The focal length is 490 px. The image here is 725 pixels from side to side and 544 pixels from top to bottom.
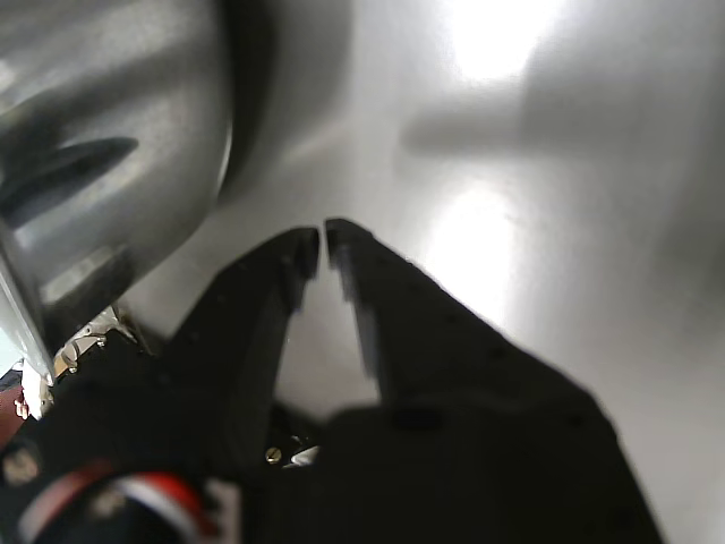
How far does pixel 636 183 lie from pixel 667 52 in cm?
3.7

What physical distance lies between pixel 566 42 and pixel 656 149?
1.33 inches

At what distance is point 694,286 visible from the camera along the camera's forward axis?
10.7cm

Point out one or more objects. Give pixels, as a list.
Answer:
- pan wall [103, 149]

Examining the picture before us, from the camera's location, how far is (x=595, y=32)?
0.293 feet

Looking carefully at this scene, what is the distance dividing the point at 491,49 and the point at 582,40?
25 mm

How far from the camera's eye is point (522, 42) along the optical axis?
0.335ft

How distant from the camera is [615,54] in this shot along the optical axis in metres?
0.090

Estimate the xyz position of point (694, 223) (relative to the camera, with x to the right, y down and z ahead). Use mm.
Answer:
(89, -13, 99)

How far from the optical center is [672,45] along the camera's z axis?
0.259ft

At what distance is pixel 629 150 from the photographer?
10.1 centimetres

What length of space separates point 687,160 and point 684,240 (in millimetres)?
23

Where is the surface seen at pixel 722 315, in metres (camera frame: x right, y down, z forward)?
(0.108, 0.012, 0.105)

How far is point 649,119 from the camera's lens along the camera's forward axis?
9.3 centimetres

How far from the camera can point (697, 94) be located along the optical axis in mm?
81
